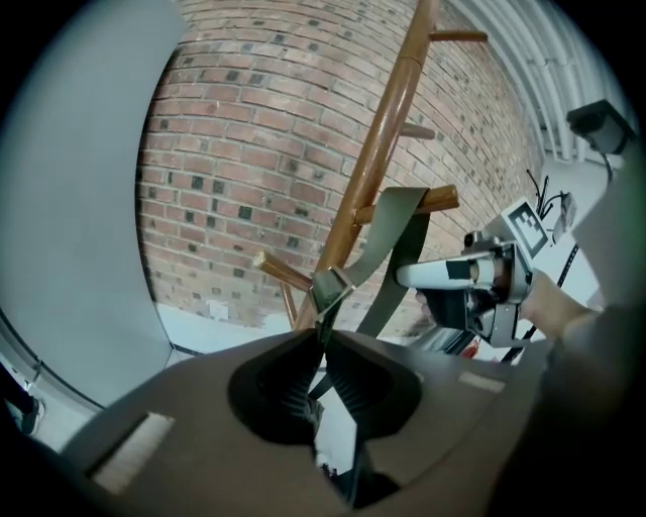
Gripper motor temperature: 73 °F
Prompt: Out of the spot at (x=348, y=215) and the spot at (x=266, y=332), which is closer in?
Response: the spot at (x=348, y=215)

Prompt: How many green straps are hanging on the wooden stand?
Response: There is one green strap looped over the stand.

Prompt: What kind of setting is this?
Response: It's an indoor room with a brick wall and white pipes or ducts near the ceiling.

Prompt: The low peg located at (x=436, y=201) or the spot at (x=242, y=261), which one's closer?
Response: the low peg located at (x=436, y=201)

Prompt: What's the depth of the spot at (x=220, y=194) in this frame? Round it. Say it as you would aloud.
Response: forty centimetres

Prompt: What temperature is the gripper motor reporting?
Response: The gripper motor is reporting 73 °F.

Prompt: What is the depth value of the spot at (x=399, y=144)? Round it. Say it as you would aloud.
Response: forty-one centimetres

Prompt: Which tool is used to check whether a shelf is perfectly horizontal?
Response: A spirit level

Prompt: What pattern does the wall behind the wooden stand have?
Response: It has a brick pattern of reddish bricks with pale joints and scattered dark squares.

